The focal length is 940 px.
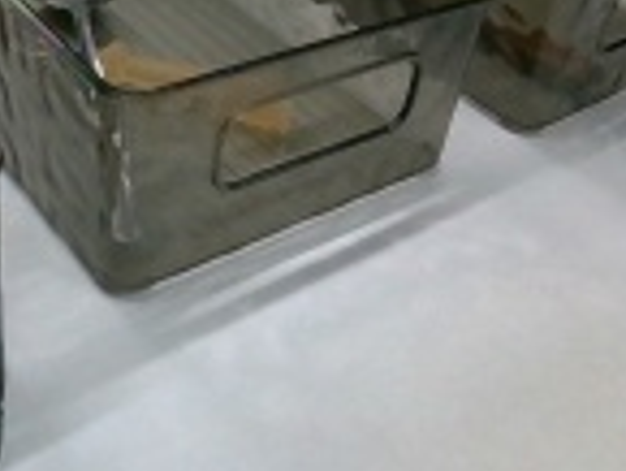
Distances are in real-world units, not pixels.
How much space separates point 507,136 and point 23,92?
0.665 feet

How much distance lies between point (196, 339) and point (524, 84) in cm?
18.4

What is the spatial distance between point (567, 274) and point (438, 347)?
0.065 m

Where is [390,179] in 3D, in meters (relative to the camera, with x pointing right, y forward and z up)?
(0.029, 0.353, 0.021)

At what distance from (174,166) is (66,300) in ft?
0.188

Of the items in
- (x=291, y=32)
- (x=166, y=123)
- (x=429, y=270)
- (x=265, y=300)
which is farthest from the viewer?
(x=291, y=32)

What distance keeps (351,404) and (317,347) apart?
2.3 cm

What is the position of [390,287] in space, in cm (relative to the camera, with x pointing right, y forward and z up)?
(2.5, 31.6, -1.7)

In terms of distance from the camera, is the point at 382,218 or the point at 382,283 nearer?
the point at 382,283

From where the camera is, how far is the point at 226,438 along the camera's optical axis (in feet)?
0.852

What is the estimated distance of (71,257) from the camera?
0.997ft

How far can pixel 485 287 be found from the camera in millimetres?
323

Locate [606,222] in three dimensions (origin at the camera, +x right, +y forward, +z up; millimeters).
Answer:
(111, 361, 5)

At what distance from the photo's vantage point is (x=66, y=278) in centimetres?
29.6

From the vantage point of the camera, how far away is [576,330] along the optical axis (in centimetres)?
31.4

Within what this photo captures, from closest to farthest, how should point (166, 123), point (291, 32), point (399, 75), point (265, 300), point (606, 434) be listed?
point (166, 123) < point (606, 434) < point (265, 300) < point (399, 75) < point (291, 32)

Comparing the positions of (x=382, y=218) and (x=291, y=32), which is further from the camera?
(x=291, y=32)

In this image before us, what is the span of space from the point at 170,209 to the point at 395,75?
0.381ft

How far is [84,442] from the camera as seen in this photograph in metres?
0.251

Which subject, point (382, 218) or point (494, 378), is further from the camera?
point (382, 218)

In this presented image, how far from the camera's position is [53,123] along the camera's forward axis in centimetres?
27.8

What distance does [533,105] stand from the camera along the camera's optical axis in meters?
0.390

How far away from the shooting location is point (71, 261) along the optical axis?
0.302m
